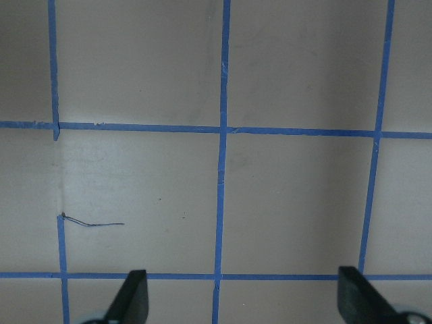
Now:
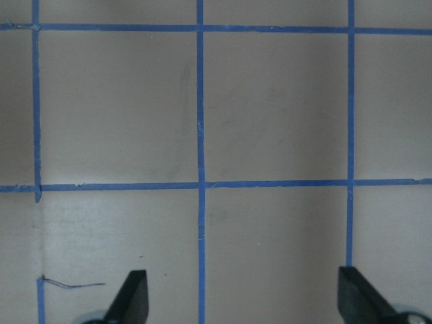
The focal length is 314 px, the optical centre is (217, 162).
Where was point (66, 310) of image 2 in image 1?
[86, 247]
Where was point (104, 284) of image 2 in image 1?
[123, 224]
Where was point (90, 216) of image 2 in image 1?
[109, 156]
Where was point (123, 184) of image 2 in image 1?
[143, 125]
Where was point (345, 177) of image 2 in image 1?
[373, 128]
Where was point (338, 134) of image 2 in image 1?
[369, 82]
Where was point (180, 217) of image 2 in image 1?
[200, 161]
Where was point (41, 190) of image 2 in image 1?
[59, 127]
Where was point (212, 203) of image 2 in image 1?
[233, 149]
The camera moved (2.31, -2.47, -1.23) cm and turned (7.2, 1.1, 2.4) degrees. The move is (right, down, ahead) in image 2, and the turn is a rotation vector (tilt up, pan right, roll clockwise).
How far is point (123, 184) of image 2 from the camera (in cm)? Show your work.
In image 1: (143, 125)
Lens distortion: small
Without the rotation = (143, 125) rotated by (-7.2, -1.1, -2.4) degrees = (136, 168)
Parallax in y = 168 - 184 = -16 px
Pixels from centre = 168 - 162 = 6 px
Depth = (focal length * move down - pixels from centre * move ahead) / parallax = (314 * (-2.47) - 6 * (-1.23)) / (-16) = (-775.58 - (-7.38)) / (-16) = -768.2 / (-16) = 48.0 cm
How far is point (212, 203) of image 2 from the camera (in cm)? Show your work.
In image 1: (233, 149)
Lens distortion: small
Without the rotation = (233, 149) rotated by (-7.2, -1.1, -2.4) degrees = (227, 188)
Parallax in x = 227 - 212 = 15 px
Pixels from centre = 227 - 217 = 10 px
Depth = (focal length * move right - pixels from centre * move ahead) / parallax = (314 * 2.31 - 10 * (-1.23)) / 15 = (725.34 - (-12.3)) / 15 = 737.64 / 15 = 49.2 cm
